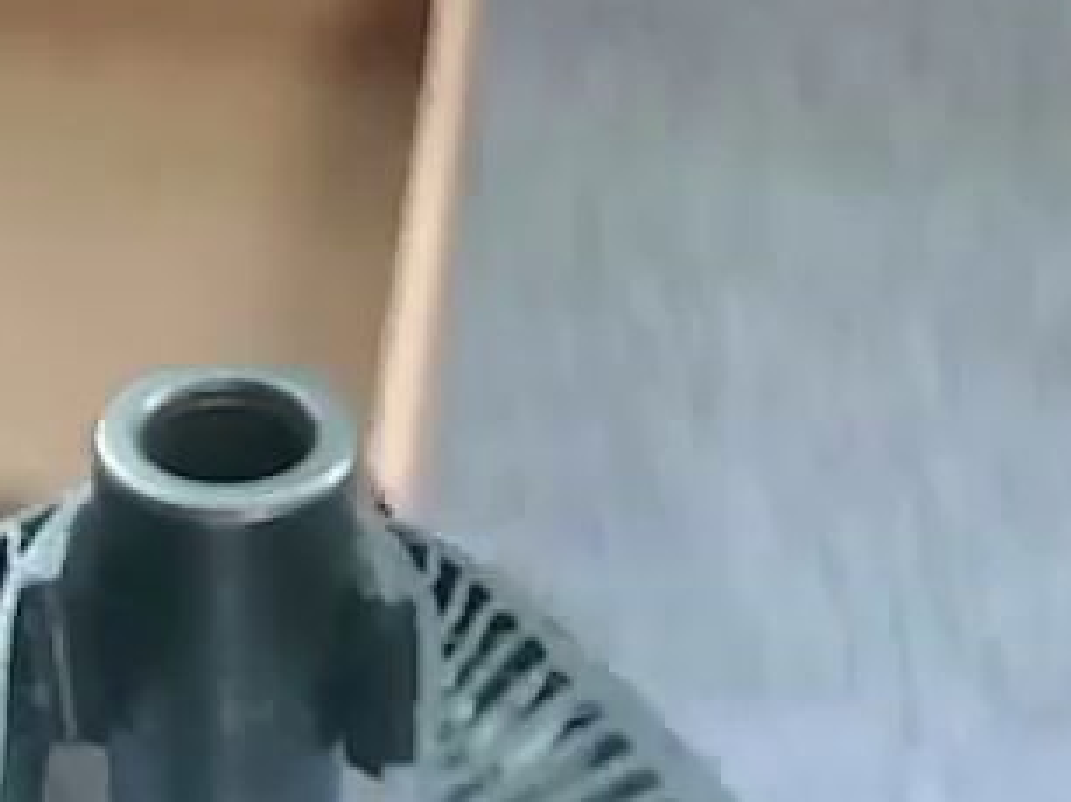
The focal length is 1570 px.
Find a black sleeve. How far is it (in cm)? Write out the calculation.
Position in the image: (211, 604)
Edges: (57, 623), (390, 623)
Apparent size = 390 - 57 = 333 px
True size ≈ 2.3 cm
Distance from the camera = focal length × true size / apparent size = 1570 × 2.3 / 333 = 10.8 cm
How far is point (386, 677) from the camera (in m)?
0.11
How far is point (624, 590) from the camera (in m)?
0.29
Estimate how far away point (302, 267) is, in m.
0.34
